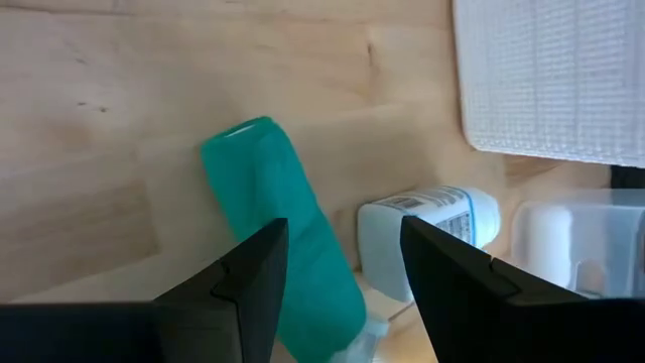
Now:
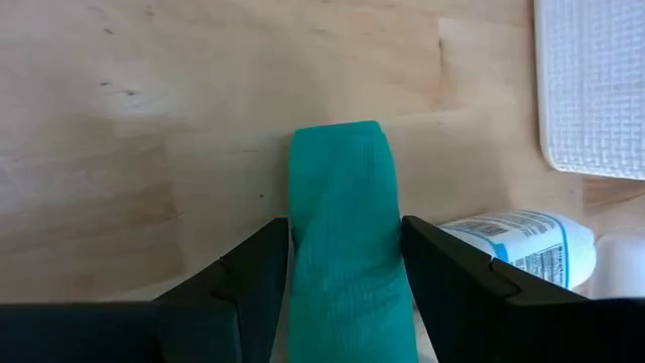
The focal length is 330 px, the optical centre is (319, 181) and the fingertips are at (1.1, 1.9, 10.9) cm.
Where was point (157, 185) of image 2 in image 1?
[131, 183]
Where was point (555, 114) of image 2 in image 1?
[472, 103]
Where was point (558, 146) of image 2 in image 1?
[475, 130]
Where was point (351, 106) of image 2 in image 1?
[295, 108]
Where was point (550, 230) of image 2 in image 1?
[459, 201]
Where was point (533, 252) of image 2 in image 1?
[444, 219]
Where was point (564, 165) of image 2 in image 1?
[482, 146]
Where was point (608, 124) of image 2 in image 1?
[509, 112]
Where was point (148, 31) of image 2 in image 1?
[115, 59]
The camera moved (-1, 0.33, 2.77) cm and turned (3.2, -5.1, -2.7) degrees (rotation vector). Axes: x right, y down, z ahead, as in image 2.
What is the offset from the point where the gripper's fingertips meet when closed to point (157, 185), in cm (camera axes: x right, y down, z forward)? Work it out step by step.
In image 1: (131, 183)
Lens distortion: small, but the parallax is too slight for a reliable depth
Estimated depth ≈ 9.6 cm
Right of the camera = (x - centre x) * depth / focal length = (157 - 319) * 9.6 / 330 = -4.7 cm
Down from the camera = (y - centre y) * depth / focal length = (185 - 181) * 9.6 / 330 = 0.1 cm
Offset = (right, down, depth) - fingertips = (-4.7, 0.1, 9.6) - (1.1, 1.9, 10.9) = (-5.8, -1.8, -1.3) cm
Between the fingers? no
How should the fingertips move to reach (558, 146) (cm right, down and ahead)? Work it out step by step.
In image 1: (475, 130)
Lens distortion: small
Without the rotation = (475, 130) rotated by (-3.2, 5.1, 2.7) degrees = (513, 155)
Shift in x = 513 - 558 = -45 px
Pixels from centre = 513 - 319 = 194 px
Depth = (focal length * move right - pixels from centre * move ahead) / shift = (330 * (-1) - 194 * 2.77) / (-45) = (-330 - 537.38) / (-45) = -867.38 / (-45) = 19.3 cm
Right of the camera ≈ 14.2 cm
Down from the camera ≈ -2.1 cm
Offset = (right, down, depth) - fingertips = (14.2, -2.1, 19.3) - (1.1, 1.9, 10.9) = (13.1, -4.0, 8.4) cm
Between the fingers? no
